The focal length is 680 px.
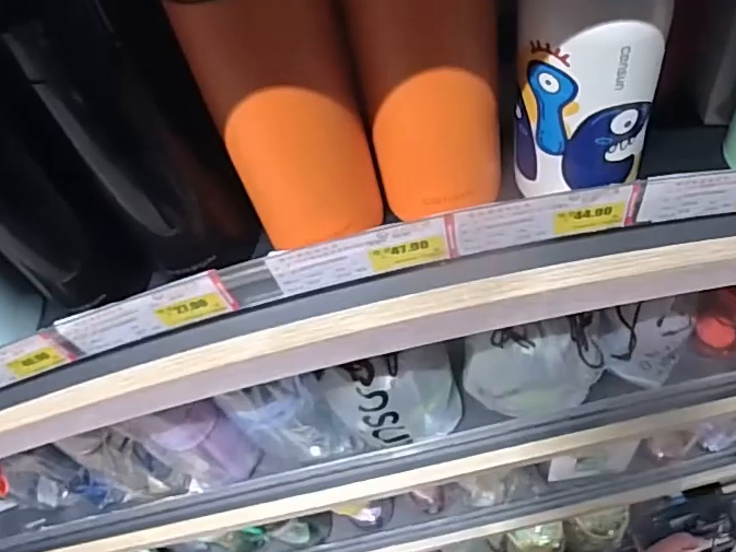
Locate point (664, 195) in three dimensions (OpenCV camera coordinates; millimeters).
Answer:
(151, -47, 327)

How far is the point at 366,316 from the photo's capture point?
0.35m

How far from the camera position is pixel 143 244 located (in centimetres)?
34.8

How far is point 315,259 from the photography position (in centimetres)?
34.1

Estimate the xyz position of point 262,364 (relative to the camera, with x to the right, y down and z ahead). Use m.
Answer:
(-0.058, 0.046, 0.366)

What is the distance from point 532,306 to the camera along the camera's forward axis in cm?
35.1

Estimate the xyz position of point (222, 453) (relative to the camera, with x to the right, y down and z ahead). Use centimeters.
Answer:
(-13.5, 15.1, 58.4)

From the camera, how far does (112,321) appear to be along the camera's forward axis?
1.153ft

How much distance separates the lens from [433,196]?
347 millimetres

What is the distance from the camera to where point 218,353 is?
35.9cm

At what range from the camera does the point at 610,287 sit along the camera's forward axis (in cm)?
34.2

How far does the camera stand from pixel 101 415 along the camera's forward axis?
0.39 m
